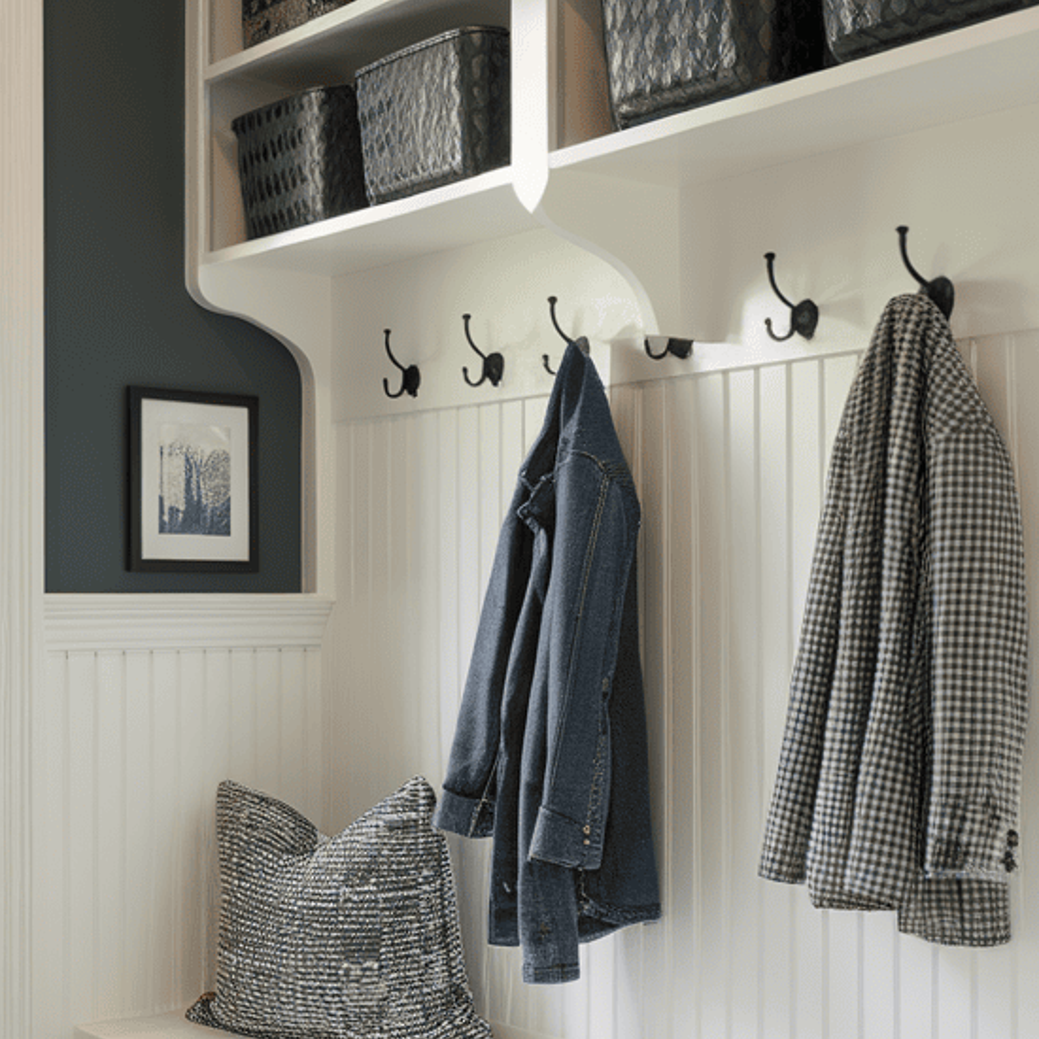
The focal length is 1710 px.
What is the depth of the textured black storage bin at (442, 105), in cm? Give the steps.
Edge pixels: (433, 36), (432, 188)
Actual size ≈ 21.1 cm
Size in the image = sqrt((433 - 432)^2 + (188 - 36)^2) = 152 px
Distance from the camera = focal length * actual size / size in the image = 1710 * 21.1 / 152 = 237.4 cm
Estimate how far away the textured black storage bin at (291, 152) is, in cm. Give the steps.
Edge pixels: (292, 95), (309, 224)
Actual size ≈ 20.4 cm
Size in the image = sqrt((309 - 292)^2 + (224 - 95)^2) = 130 px
Distance from the camera = focal length * actual size / size in the image = 1710 * 20.4 / 130 = 268.3 cm
